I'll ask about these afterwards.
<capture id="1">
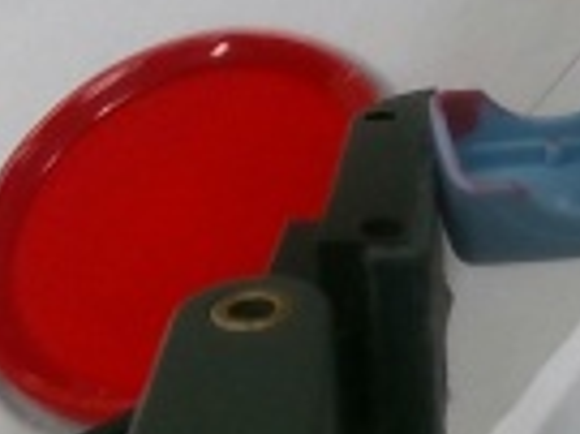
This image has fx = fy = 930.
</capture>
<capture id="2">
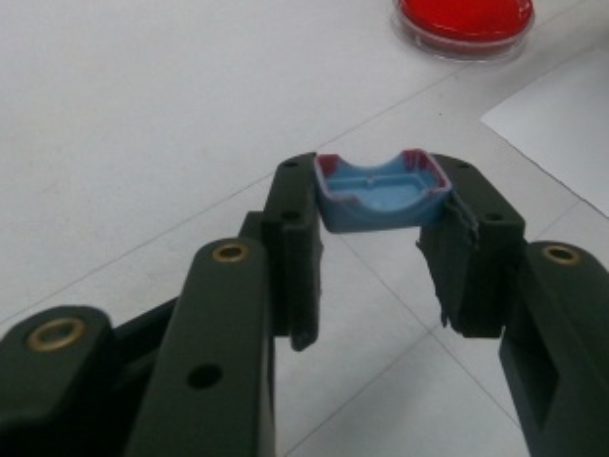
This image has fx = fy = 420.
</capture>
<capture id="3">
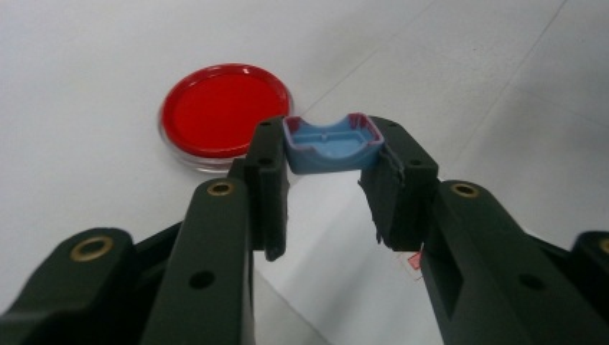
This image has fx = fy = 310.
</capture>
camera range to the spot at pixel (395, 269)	14.3 cm.
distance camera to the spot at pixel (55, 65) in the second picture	22.8 cm.
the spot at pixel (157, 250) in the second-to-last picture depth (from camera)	16.2 cm.
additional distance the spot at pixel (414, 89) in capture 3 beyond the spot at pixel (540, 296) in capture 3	16.5 cm.
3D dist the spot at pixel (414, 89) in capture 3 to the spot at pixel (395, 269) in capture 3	12.9 cm.
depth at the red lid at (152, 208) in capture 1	16.4 cm.
